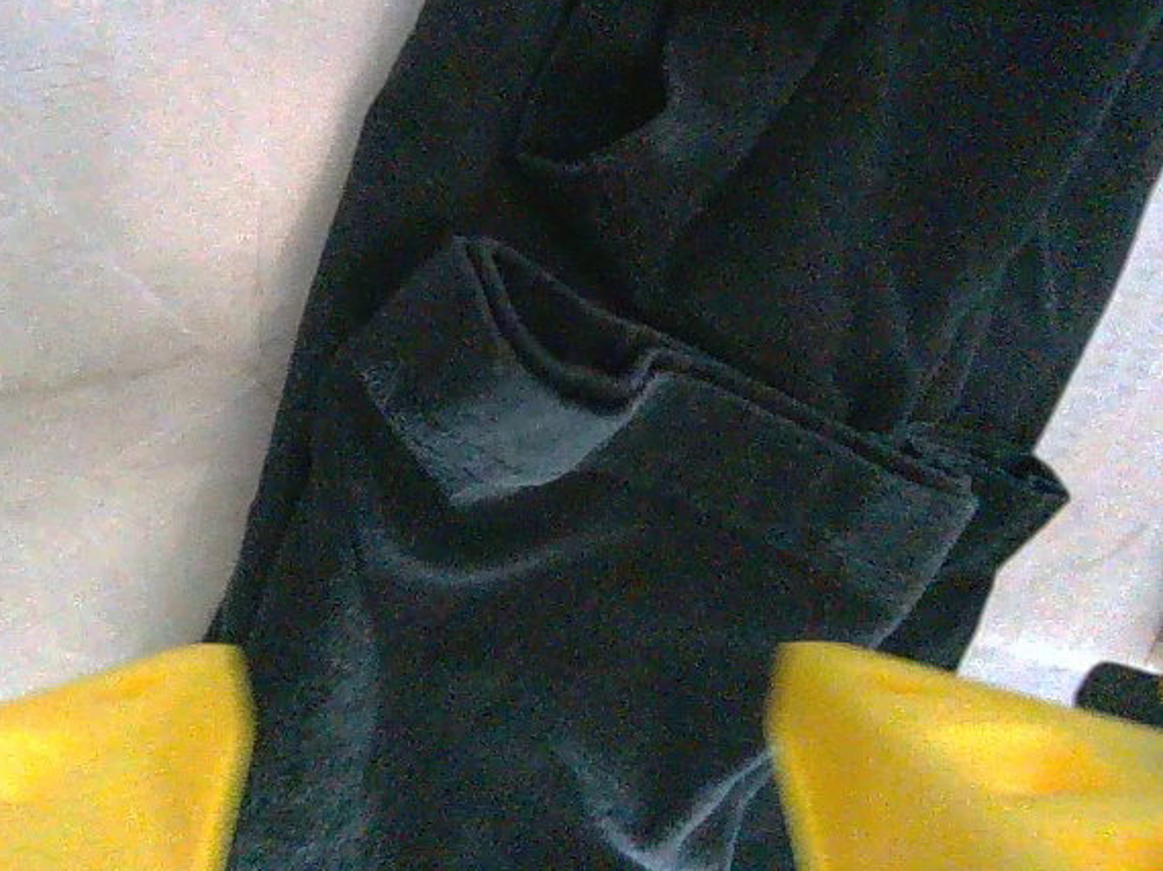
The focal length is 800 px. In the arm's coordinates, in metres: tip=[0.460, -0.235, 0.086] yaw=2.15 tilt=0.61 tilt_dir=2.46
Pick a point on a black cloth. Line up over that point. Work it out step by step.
Black cloth: at (743, 202)
Where the gripper would land: (342, 530)
Offset right in the picture ≈ 0.092 m
Offset up in the picture ≈ 0.049 m
Picture right, in the arm's axes = (cos(yaw), sin(yaw)) = (cos(2.15), sin(2.15)) = (-0.547, 0.837)
Picture up, in the arm's axes = (-sin(yaw), cos(yaw)) = (-0.837, -0.547)
Move = offset right × picture right + offset up × picture up = 0.092 × (-0.547, 0.837) + 0.049 × (-0.837, -0.547) = (-0.091, 0.050) m
Goal = tip + move = (0.460, -0.235) + (-0.091, 0.050) = (0.369, -0.185) m
Distance to move = √((-0.091)² + 0.050²) = 0.104 m
Already lined up (within 0.02 m)? 0.104 ≥ 0.02, so no
